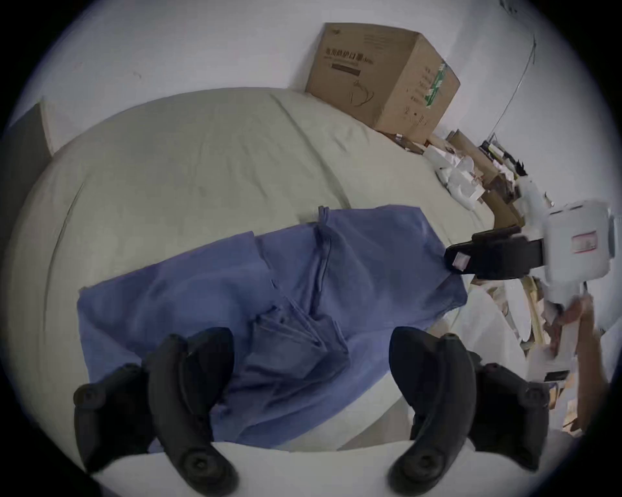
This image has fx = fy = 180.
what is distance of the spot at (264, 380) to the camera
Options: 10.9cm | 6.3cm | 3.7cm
10.9cm
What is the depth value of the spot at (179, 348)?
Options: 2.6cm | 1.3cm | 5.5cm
5.5cm
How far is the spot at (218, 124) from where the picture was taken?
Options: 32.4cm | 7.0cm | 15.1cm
32.4cm
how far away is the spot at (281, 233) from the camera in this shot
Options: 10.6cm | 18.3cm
18.3cm
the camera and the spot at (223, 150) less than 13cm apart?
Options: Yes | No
No
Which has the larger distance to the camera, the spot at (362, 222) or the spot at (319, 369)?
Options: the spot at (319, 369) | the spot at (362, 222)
the spot at (362, 222)
